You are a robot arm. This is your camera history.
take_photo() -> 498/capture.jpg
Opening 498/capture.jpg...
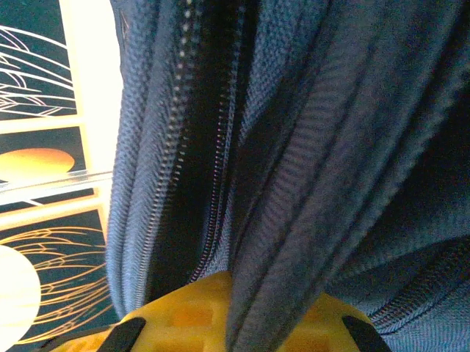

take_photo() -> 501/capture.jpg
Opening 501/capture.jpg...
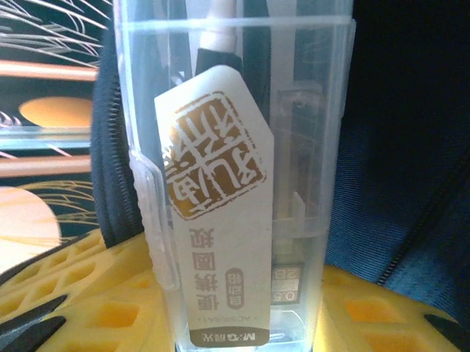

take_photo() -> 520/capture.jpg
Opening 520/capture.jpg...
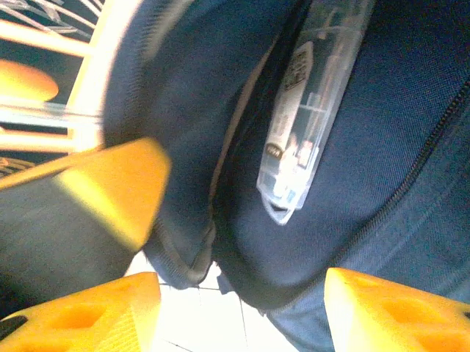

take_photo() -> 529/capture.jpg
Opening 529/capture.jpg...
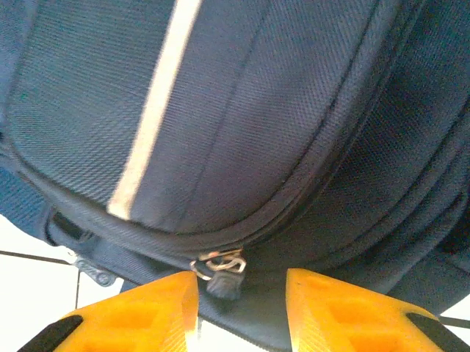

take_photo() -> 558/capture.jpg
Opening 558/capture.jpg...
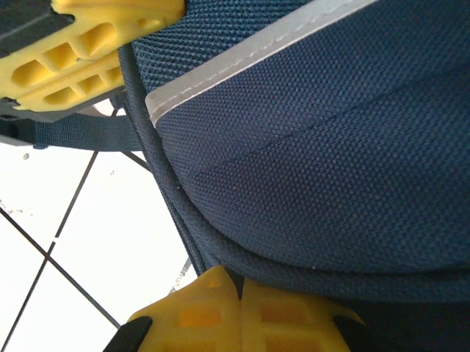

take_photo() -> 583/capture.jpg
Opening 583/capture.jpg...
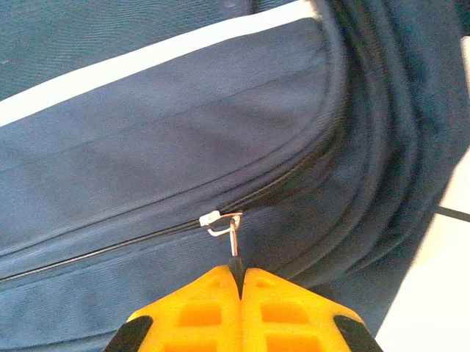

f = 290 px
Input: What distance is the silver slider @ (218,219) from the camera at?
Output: 0.110 m
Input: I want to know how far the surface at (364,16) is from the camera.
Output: 0.111 m
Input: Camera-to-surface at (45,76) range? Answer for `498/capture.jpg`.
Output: 0.484 m
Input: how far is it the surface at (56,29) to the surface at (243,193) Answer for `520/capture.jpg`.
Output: 0.470 m
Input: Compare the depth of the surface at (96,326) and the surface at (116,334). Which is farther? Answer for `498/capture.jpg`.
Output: the surface at (96,326)
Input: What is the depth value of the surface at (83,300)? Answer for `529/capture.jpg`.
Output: 0.205 m
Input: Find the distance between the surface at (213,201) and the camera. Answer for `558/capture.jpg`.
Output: 0.078 m
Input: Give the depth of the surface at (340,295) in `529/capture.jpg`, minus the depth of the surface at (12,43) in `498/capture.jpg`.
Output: -0.343 m
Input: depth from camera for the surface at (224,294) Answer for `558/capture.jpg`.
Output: 0.073 m
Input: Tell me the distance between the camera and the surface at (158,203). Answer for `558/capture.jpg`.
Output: 0.181 m
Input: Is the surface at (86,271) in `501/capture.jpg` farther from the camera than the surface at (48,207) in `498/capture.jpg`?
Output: no
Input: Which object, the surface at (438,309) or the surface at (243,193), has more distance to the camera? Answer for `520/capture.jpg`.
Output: the surface at (243,193)
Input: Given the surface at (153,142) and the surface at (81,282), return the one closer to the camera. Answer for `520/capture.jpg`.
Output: the surface at (81,282)
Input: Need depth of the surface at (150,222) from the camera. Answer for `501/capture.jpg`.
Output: 0.068 m
